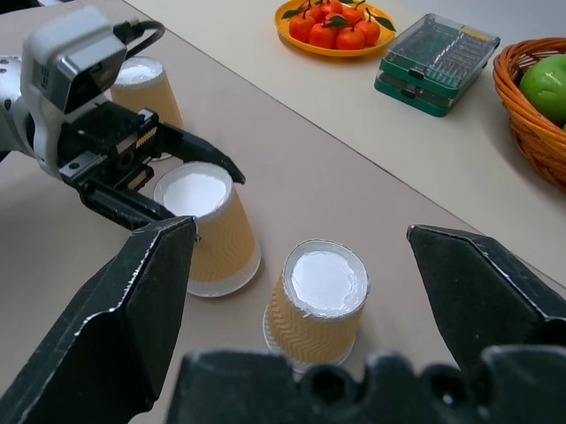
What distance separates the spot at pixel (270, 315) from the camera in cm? 24.4
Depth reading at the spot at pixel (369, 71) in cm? 51.0
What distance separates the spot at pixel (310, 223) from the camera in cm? 33.1
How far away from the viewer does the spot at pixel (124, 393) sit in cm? 6.4
